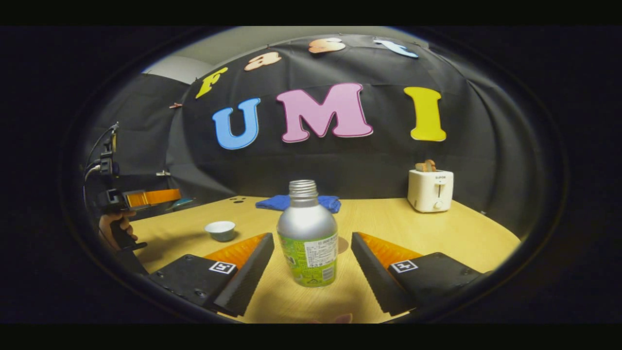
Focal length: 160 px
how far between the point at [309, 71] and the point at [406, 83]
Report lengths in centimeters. approx 44.7cm
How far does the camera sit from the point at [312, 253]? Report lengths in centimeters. The camera is 12.7cm from the point at [312, 253].
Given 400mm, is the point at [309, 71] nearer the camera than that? Nope.
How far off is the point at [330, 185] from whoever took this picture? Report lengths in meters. About 0.684m from the camera.
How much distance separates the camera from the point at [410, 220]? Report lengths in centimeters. Approximately 36.1cm.
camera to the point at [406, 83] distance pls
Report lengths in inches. 17.5in or so.
